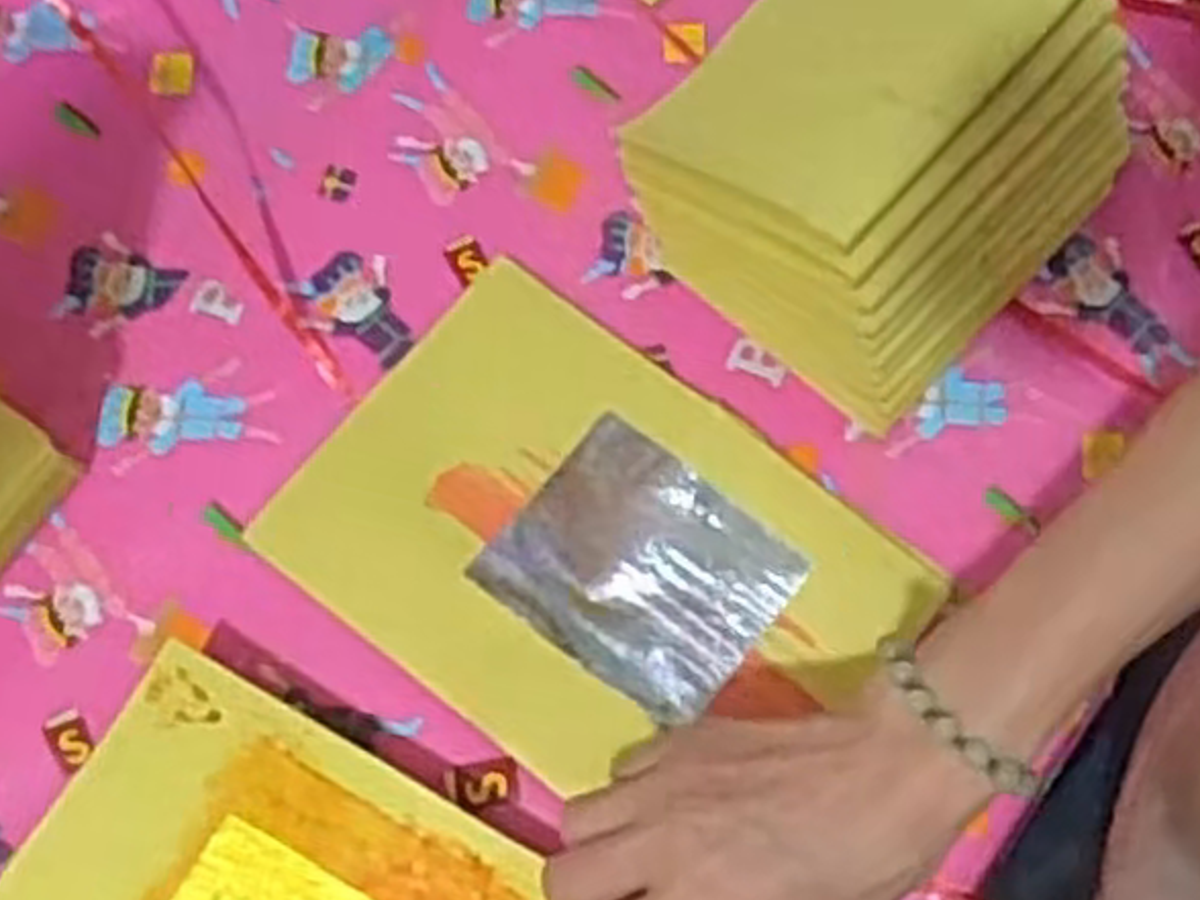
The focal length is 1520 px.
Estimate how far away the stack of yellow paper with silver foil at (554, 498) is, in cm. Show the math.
Edges: (406, 360), (829, 701)
Actual span ≈ 21.3 cm
Span in pixels = sqrt((829 - 406)^2 + (701 - 360)^2) = 543 px
Depth = focal length * actual span / span in pixels = 1520 * 21.3 / 543 = 59.6 cm
